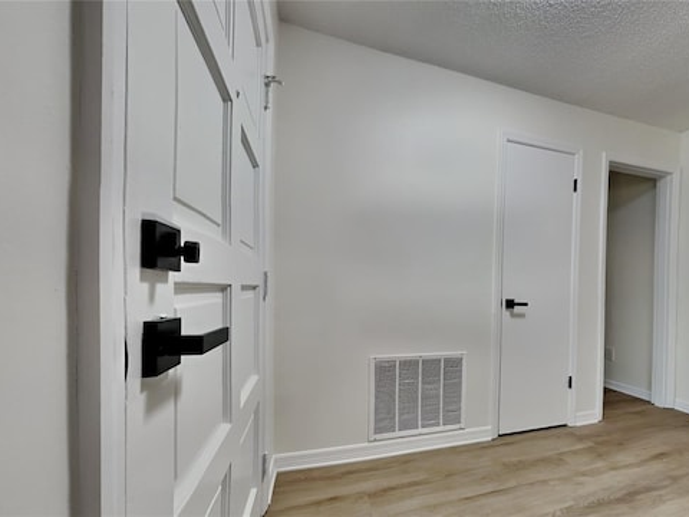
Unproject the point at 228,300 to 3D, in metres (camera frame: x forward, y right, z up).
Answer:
(0.85, -0.25, -0.10)

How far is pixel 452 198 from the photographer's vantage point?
2.17 metres

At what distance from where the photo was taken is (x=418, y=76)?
2.13m

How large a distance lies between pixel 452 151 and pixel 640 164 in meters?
1.69

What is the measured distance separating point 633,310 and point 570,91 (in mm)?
2090

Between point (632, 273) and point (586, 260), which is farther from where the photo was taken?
point (632, 273)

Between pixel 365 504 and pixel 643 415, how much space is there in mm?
2381

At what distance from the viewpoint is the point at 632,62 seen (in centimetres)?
194

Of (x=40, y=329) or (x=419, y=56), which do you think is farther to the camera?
(x=419, y=56)

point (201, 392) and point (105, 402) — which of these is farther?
point (201, 392)

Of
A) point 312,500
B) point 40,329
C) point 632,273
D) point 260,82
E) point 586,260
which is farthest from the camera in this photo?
point 632,273

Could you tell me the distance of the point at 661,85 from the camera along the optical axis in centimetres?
211

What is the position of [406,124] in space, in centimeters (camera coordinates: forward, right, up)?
(211, 38, 80)

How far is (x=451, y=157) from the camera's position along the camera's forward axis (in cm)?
218

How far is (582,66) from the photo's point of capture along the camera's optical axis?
2016mm

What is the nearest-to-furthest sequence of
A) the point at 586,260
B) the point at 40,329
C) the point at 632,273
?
1. the point at 40,329
2. the point at 586,260
3. the point at 632,273

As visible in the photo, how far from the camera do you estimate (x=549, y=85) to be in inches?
87.6

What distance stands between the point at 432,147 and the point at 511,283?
40.5 inches

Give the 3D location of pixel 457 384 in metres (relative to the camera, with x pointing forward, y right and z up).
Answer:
(2.15, 0.70, -0.77)

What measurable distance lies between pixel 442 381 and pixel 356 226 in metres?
1.07

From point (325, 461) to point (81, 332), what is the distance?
1.97 meters

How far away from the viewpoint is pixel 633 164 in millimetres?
2553

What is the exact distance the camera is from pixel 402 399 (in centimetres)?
208
